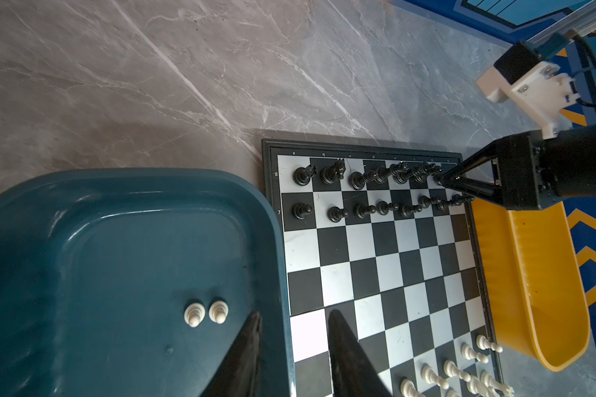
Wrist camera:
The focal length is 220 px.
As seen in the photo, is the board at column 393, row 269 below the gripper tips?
No.
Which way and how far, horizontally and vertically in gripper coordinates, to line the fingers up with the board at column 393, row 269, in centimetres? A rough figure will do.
Right: 12 cm; down: 10 cm.
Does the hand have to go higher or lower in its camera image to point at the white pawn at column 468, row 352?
Down.
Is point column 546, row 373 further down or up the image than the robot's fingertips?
Down.
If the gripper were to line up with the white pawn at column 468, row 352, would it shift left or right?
Right.
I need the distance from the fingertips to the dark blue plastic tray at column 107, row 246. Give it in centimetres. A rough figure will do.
17 cm.
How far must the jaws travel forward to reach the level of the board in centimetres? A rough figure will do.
13 cm.
